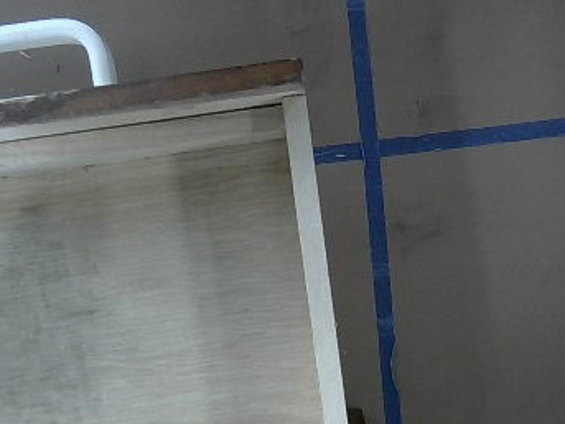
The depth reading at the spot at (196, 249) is 0.343 metres.
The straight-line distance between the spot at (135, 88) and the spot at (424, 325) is 0.251 metres.
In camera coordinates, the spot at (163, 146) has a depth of 0.317 metres.
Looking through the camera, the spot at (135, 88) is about 0.281 metres away.
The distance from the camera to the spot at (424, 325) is 0.456 metres.
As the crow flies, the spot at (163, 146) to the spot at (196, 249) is 0.052 metres.
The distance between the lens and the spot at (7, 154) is 0.307 metres.
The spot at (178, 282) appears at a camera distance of 0.344 metres.
